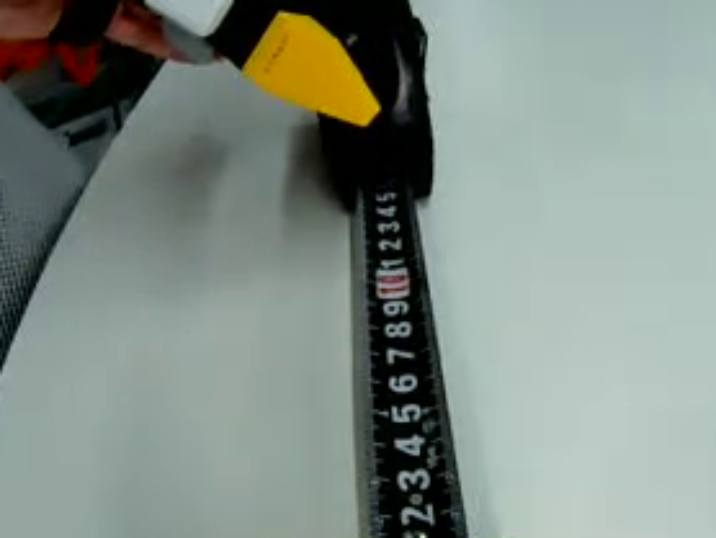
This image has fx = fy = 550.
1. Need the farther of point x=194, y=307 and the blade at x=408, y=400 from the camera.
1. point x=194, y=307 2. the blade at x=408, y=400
1.
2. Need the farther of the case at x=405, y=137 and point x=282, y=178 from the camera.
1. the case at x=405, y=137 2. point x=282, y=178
2.
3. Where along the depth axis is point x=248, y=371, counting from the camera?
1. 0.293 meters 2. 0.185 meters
2.
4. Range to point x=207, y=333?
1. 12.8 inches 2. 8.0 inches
2.
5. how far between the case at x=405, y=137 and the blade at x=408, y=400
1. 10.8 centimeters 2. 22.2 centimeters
1.
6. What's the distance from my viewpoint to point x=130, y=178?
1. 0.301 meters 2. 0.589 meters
1.
